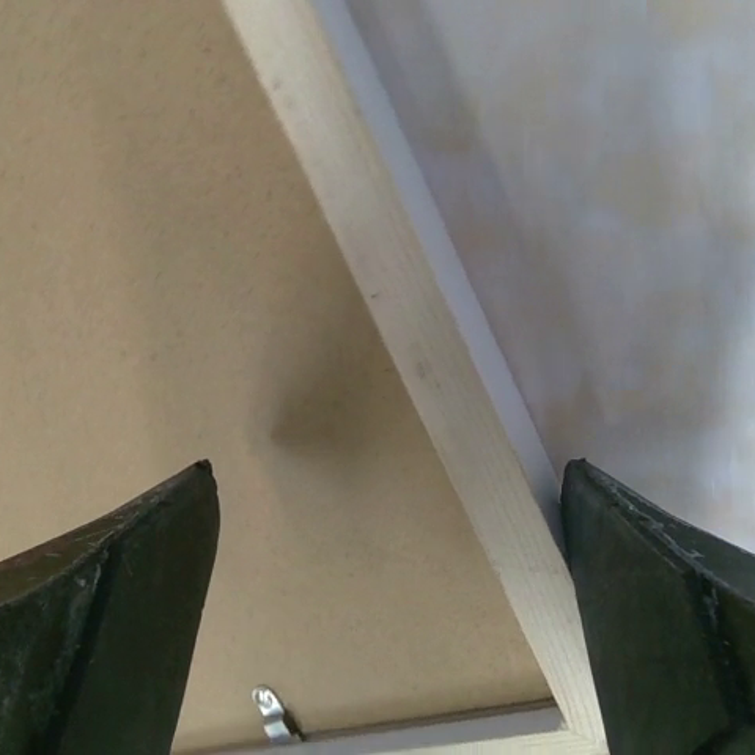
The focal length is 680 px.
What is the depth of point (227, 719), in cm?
20.6
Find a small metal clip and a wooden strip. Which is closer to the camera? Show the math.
Small metal clip: pixel (280, 727), depth: about 20.1 cm
Wooden strip: pixel (302, 43), depth: about 13.0 cm
Compare the depths: 13.0 < 20.1
Answer: wooden strip
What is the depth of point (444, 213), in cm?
14.4
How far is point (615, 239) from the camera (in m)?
0.136
